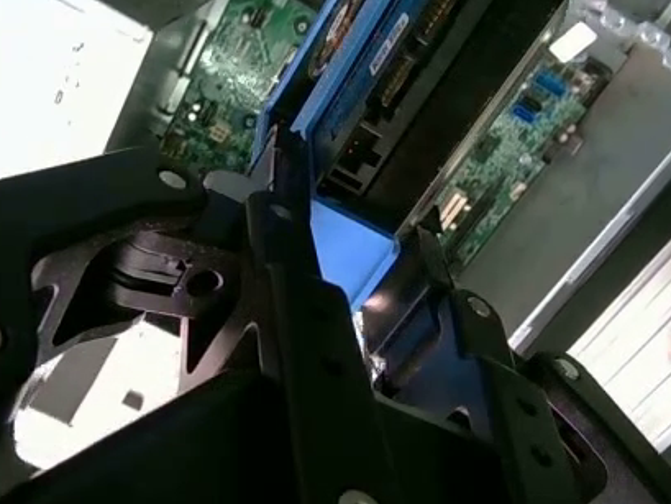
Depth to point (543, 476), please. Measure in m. Approx. 0.084 m.
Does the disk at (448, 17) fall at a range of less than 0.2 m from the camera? Yep.
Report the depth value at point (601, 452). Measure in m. Approx. 0.108 m.
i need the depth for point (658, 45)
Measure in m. Approx. 0.288 m.
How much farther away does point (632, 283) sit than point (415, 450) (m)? Approx. 0.438 m.
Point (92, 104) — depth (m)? Approx. 0.307 m.
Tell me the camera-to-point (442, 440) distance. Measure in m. Approx. 0.090 m.
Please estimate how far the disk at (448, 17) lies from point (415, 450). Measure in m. Approx. 0.084 m.
